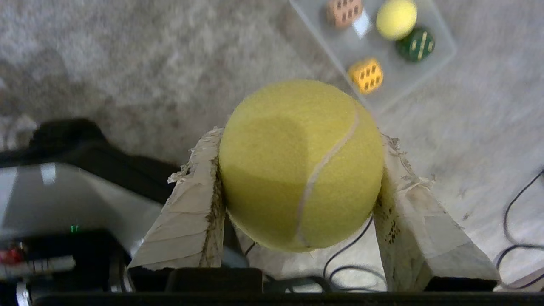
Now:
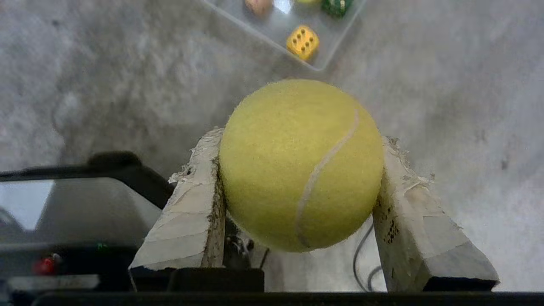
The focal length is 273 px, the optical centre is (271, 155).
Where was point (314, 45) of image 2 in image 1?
[378, 84]
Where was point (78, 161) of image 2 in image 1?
[84, 114]
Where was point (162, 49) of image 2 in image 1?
[217, 24]
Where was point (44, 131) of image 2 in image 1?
[48, 69]
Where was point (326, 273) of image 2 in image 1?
[300, 266]
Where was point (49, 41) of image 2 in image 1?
out of view
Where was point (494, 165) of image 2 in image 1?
[462, 216]
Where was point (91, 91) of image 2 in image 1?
[119, 42]
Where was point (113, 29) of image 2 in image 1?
out of view
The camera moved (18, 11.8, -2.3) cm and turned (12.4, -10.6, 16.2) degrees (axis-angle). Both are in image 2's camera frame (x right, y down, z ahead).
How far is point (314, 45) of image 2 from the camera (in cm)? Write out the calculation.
In image 1: (378, 84)
Lens distortion: small
With the camera's turn undone = (378, 84) rotated by (-12.4, 10.6, -16.2) degrees = (417, 106)
Shift in x = 417 - 314 = 103 px
Pixels from centre = 417 - 271 = 146 px
Depth = (focal length * move right - pixels from centre * move ahead) / shift = (273 * 18 - 146 * (-2.3)) / 103 = (4914 - (-335.8)) / 103 = 5249.8 / 103 = 51.0 cm
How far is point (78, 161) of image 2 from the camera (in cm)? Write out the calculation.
In image 1: (84, 114)
Lens distortion: small
With the camera's turn undone = (84, 114) rotated by (-12.4, 10.6, -16.2) degrees = (153, 216)
Shift in x = 153 - 78 = 75 px
Pixels from centre = 153 - 271 = -118 px
Depth = (focal length * move right - pixels from centre * move ahead) / shift = (273 * 18 - (-118) * (-2.3)) / 75 = (4914 - 271.4) / 75 = 4642.6 / 75 = 61.9 cm
